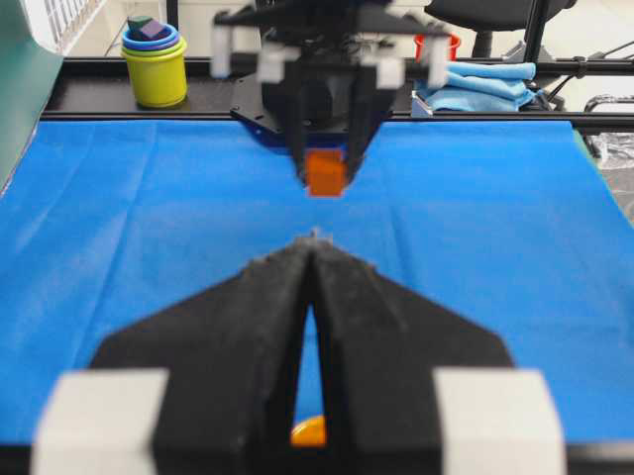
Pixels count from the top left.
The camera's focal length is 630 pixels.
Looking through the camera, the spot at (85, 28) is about 192.3cm away.
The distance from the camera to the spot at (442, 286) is 51.0cm.
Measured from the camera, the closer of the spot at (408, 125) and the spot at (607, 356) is the spot at (607, 356).
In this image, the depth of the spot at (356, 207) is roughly 60.0cm.
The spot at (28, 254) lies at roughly 54.2cm from the camera.
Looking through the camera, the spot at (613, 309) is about 48.9cm away.
